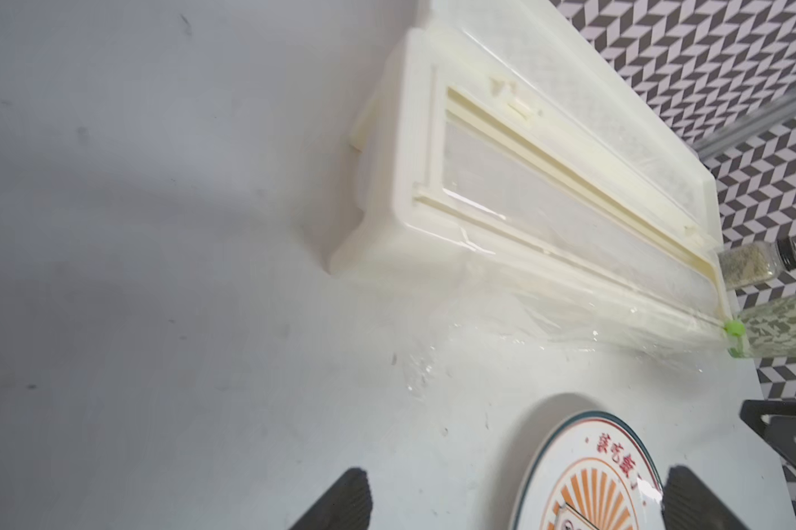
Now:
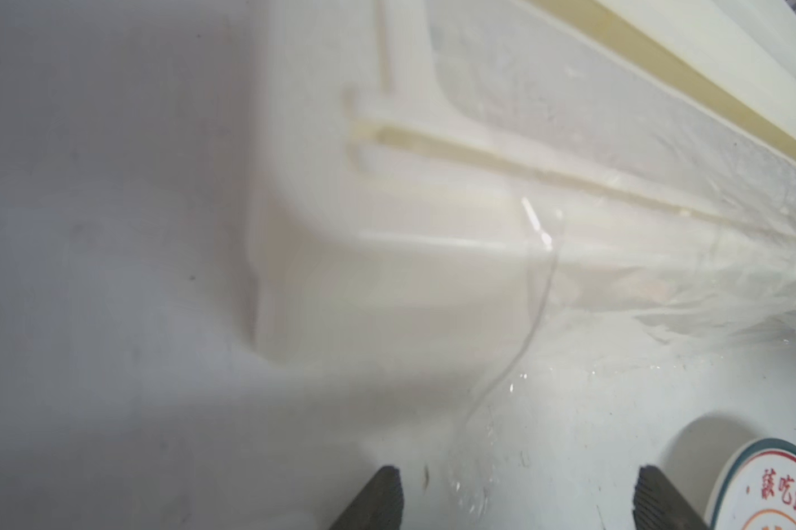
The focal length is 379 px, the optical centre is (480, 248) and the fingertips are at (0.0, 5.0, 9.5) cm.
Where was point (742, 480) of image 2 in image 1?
[584, 433]
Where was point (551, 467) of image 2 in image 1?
[462, 381]
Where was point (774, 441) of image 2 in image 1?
[617, 421]
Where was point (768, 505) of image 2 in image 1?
[600, 457]
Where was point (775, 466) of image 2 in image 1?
[611, 434]
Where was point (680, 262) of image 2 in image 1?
[530, 269]
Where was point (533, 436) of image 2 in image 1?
[456, 361]
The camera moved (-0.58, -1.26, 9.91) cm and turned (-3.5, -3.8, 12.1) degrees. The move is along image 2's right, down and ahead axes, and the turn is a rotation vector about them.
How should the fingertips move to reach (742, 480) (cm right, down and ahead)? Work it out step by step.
Match in image 1: (584, 433)
Lens distortion: small
Corrected for the turn = (584, 433) rotated by (3.5, 3.8, -12.1) degrees = (643, 381)
Shift in x = 643 - 742 = -99 px
Pixels from centre = 643 - 480 = 163 px
Depth = (focal length * move right - pixels from centre * move ahead) / shift = (379 * (-0.58) - 163 * 9.91) / (-99) = (-219.82 - 1615.33) / (-99) = -1835.15 / (-99) = 18.5 cm
Right of the camera ~ 12.7 cm
Down from the camera ~ 10.5 cm
Offset = (right, down, depth) - fingertips = (12.7, 10.5, 18.5) - (0.0, 5.0, 9.5) = (12.7, 5.5, 9.0) cm
Between the fingers? no
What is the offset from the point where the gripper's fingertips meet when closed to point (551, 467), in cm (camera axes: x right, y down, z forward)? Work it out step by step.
Match in image 1: (462, 381)
Lens distortion: small
Corrected for the turn = (462, 381) rotated by (3.5, 3.8, -12.1) degrees = (512, 354)
Shift in y = 354 - 467 = -113 px
Pixels from centre = 354 - 248 = 106 px
Depth = (focal length * move down - pixels from centre * move ahead) / shift = (379 * (-1.26) - 106 * 9.91) / (-113) = (-477.54 - 1050.46) / (-113) = -1528 / (-113) = 13.5 cm
Right of the camera ~ 2.5 cm
Down from the camera ~ 7.3 cm
Offset = (right, down, depth) - fingertips = (2.5, 7.3, 13.5) - (0.0, 5.0, 9.5) = (2.5, 2.3, 4.0) cm
Between the fingers? no
